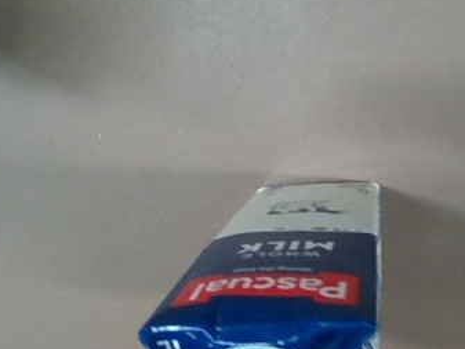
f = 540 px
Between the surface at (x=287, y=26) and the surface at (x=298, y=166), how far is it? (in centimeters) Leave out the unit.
7.9

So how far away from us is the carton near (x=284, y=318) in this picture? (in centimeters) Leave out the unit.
14.5

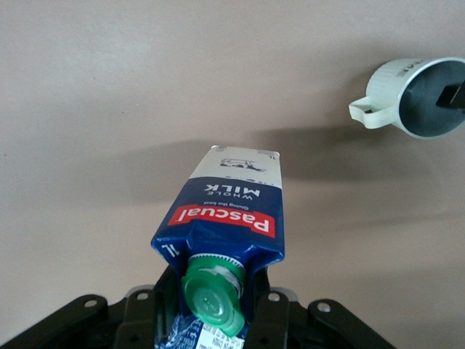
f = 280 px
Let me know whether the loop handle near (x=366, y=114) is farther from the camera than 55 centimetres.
nope

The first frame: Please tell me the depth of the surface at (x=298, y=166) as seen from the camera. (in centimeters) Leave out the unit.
32.4

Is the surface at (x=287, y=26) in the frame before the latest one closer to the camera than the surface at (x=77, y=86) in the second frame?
yep

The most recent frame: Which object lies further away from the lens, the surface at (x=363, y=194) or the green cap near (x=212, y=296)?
surface at (x=363, y=194)

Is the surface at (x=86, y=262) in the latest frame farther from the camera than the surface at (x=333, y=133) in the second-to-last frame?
yep

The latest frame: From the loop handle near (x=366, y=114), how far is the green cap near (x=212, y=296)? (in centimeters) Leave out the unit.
27.6

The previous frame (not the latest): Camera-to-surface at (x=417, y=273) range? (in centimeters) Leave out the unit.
31.9

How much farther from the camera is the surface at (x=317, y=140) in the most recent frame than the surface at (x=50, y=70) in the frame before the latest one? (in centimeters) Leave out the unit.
5.7

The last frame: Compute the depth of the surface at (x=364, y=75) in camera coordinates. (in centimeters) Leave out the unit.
36.8

